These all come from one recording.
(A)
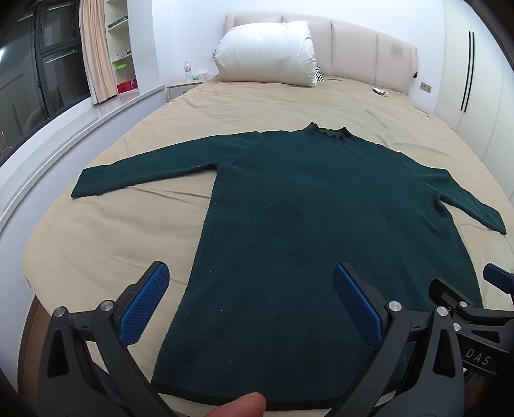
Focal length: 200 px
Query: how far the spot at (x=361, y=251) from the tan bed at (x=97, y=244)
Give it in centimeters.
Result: 46.6 centimetres
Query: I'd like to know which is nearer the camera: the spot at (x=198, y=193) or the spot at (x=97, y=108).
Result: the spot at (x=198, y=193)
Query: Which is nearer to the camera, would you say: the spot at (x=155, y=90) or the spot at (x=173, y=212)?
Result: the spot at (x=173, y=212)
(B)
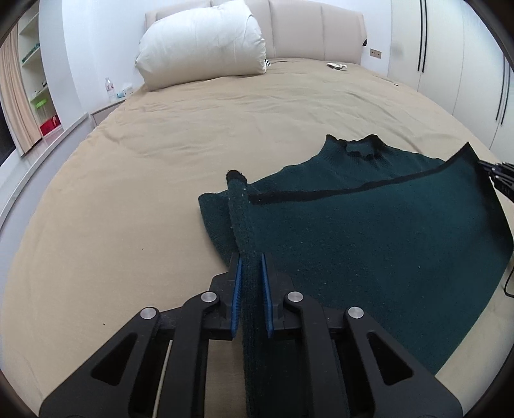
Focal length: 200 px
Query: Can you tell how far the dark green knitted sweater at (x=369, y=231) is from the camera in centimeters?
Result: 16.5 centimetres
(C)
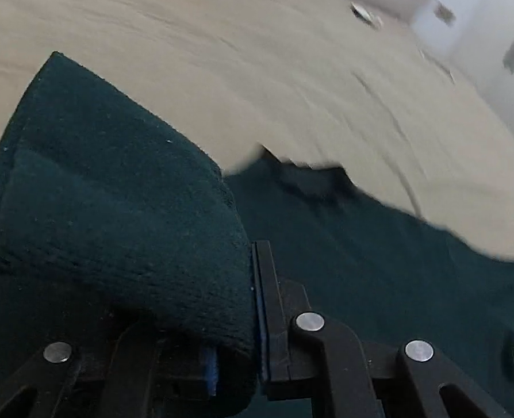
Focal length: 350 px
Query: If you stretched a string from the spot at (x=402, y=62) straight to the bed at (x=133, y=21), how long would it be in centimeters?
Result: 96.5 centimetres
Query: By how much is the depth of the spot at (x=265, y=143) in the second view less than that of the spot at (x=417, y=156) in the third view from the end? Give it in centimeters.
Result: 17.6 centimetres
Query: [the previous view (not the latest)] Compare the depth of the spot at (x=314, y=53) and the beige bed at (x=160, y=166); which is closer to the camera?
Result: the beige bed at (x=160, y=166)
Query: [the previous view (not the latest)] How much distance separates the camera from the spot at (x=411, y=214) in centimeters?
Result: 17.2 centimetres
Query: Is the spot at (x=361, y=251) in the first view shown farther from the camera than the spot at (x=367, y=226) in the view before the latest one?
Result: yes
